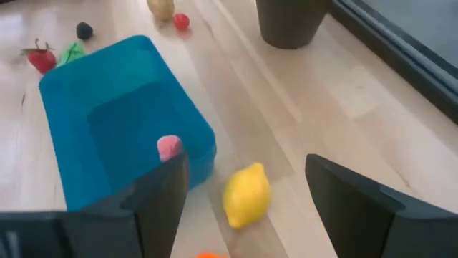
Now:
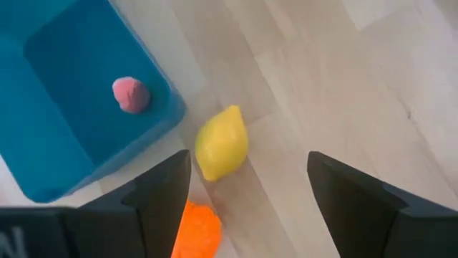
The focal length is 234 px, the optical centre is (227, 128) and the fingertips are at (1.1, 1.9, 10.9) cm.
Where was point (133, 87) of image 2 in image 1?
[175, 142]
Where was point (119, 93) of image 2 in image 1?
[162, 147]
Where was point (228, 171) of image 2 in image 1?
[250, 221]
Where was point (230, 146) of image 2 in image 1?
[255, 194]
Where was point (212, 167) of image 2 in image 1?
[237, 212]
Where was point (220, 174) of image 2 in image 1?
[245, 221]
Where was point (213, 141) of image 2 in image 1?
[240, 189]
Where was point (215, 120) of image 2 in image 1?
[242, 173]
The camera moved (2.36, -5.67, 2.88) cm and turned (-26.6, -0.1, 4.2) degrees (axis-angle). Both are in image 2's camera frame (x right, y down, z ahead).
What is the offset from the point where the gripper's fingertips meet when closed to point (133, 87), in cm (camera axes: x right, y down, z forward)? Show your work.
Same point in image 1: (175, 142)
Lens distortion: small
With the camera's turn undone = (175, 142) rotated by (26.6, 0.1, -4.2) degrees = (168, 32)
Disparity in y = 32 − 87 = -55 px
Pixels from centre = 32 − 128 = -96 px
Depth = (focal length × move down − pixels from centre × move ahead) ÷ disparity = (234 × (-5.67) − (-96) × 2.88) ÷ (-55) = (-1326.78 − (-276.48)) ÷ (-55) = -1050.3 ÷ (-55) = 19.1 cm
Right of the camera = (x − centre x) × depth ÷ focal length = (133 − 227) × 19.1 ÷ 234 = -7.7 cm
Down from the camera = (y − centre y) × depth ÷ focal length = (87 − 128) × 19.1 ÷ 234 = -3.3 cm
Offset = (right, down, depth) − fingertips = (-7.7, -3.3, 19.1) − (1.1, 1.9, 10.9) = (-8.8, -5.2, 8.2) cm
Between the fingers? no
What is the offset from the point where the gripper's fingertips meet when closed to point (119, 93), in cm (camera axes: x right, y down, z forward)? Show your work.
Same point in image 1: (162, 147)
Lens distortion: small
With the camera's turn undone = (162, 147) rotated by (26.6, 0.1, -4.2) degrees = (155, 39)
Disparity in y = 39 − 93 = -54 px
Pixels from centre = 39 − 128 = -89 px
Depth = (focal length × move down − pixels from centre × move ahead) ÷ disparity = (234 × (-5.67) − (-89) × 2.88) ÷ (-54) = (-1326.78 − (-256.32)) ÷ (-54) = -1070.46 ÷ (-54) = 19.8 cm
Right of the camera = (x − centre x) × depth ÷ focal length = (119 − 227) × 19.8 ÷ 234 = -9.1 cm
Down from the camera = (y − centre y) × depth ÷ focal length = (93 − 128) × 19.8 ÷ 234 = -3.0 cm
Offset = (right, down, depth) − fingertips = (-9.1, -3.0, 19.8) − (1.1, 1.9, 10.9) = (-10.2, -4.9, 8.9) cm
Between the fingers? no
